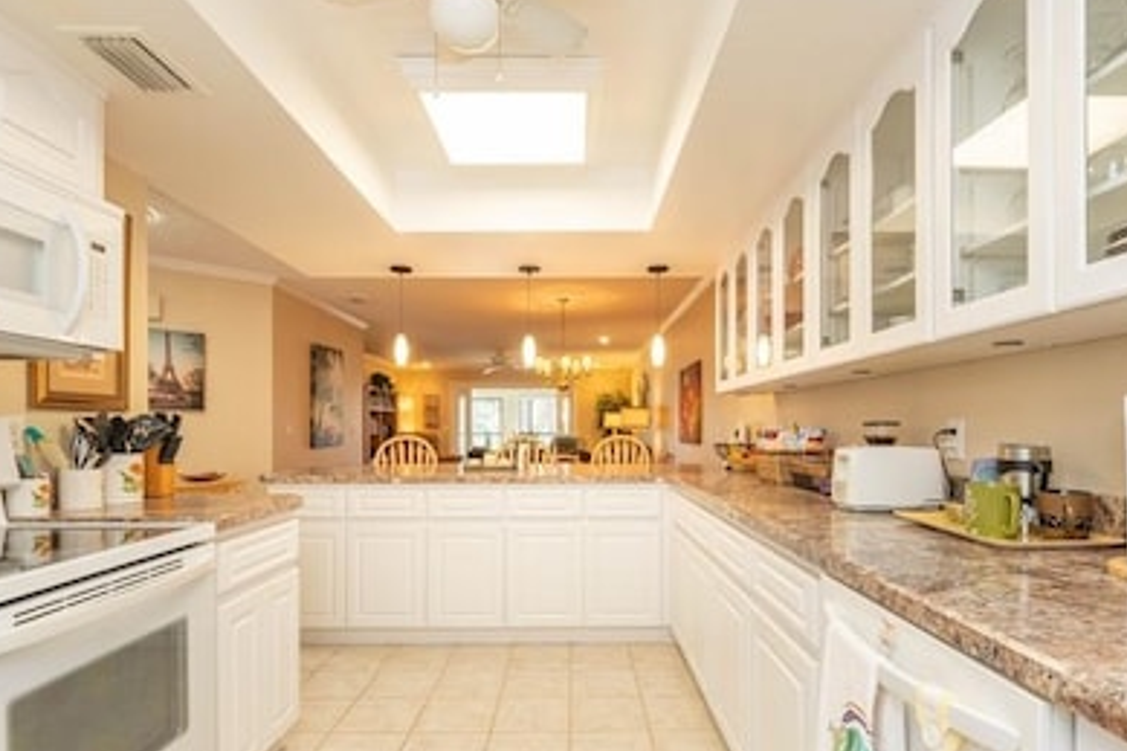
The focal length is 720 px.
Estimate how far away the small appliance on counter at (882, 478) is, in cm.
216.0
